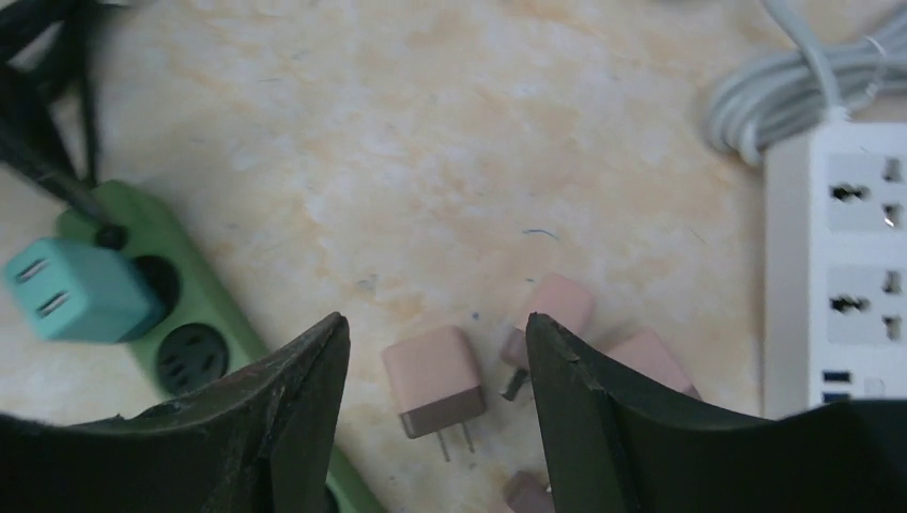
On the horizontal interval spanning the centers of the pink USB plug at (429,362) and the green socket strip, which end, right or left, is the green socket strip at? Left.
Starting at the pink USB plug in the picture, which horizontal direction leads toward the green socket strip, left or right? Left.
